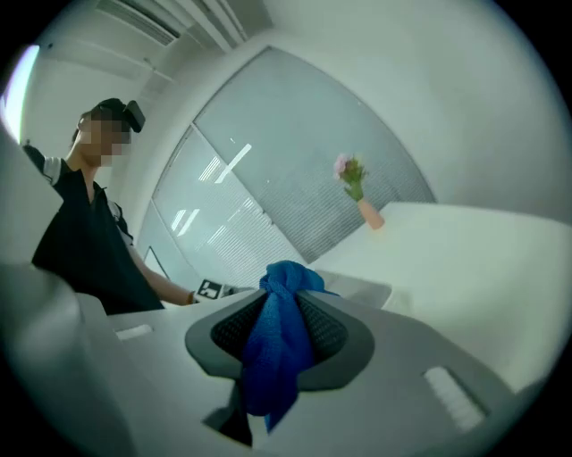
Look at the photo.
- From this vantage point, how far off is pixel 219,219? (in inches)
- 42.4 inches
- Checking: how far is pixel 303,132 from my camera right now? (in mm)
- 808 millimeters
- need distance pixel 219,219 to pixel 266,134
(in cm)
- 76.9 centimeters
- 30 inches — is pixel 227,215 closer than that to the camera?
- no
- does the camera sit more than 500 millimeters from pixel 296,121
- yes
